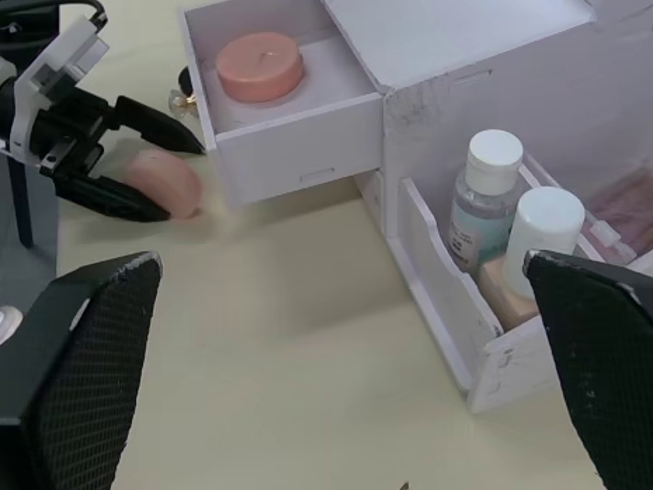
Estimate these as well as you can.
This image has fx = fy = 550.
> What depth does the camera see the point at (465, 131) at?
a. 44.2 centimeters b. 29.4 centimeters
b
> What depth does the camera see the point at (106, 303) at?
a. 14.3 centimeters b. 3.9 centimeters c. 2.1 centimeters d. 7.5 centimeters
d
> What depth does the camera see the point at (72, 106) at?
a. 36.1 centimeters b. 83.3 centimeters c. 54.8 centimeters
a
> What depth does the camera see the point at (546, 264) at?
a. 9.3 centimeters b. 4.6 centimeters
a
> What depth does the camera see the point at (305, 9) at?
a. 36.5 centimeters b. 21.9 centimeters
a
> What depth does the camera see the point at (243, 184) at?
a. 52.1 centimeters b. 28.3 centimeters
b
